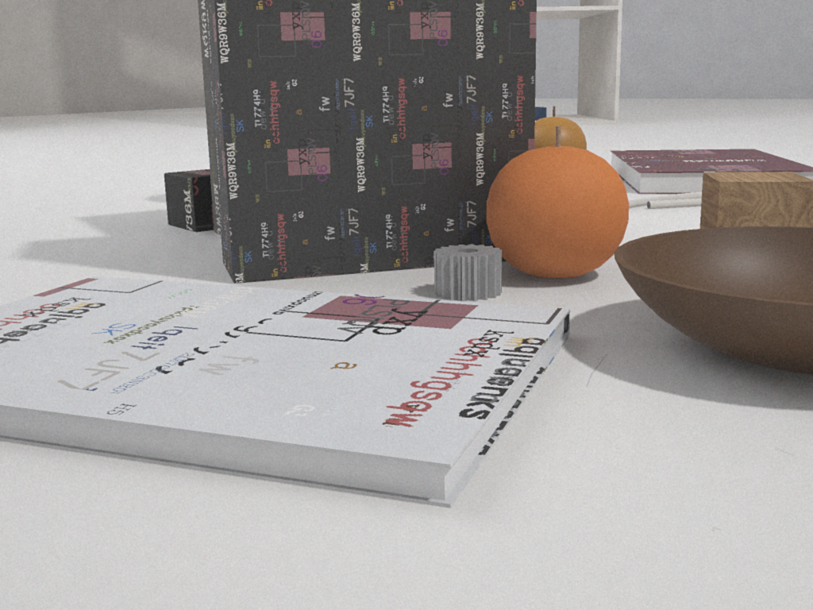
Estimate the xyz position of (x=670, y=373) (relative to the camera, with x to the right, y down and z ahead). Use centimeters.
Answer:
(9.3, 2.4, 32.1)

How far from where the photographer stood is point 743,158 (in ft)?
2.87

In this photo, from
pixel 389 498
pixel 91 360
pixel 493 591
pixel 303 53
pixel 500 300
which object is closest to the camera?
pixel 493 591

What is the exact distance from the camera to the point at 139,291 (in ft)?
1.34

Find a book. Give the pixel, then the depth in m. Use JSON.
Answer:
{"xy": [273, 380], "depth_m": 0.286}

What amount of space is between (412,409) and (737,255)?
21.1cm

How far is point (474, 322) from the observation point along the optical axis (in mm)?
349

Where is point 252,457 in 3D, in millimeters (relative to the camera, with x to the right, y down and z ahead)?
(-41, 41, 245)

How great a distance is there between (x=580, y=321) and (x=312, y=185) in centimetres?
16.4

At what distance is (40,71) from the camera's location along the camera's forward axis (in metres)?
2.86

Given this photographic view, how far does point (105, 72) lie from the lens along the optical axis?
302.1cm

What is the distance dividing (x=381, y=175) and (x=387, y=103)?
3.7cm

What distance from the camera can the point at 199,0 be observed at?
0.59 metres

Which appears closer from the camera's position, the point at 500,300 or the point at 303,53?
the point at 500,300

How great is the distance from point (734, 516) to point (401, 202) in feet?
0.99

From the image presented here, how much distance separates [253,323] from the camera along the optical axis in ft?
1.16

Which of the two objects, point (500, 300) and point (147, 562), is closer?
point (147, 562)

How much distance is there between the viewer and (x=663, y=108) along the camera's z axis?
2.45 meters
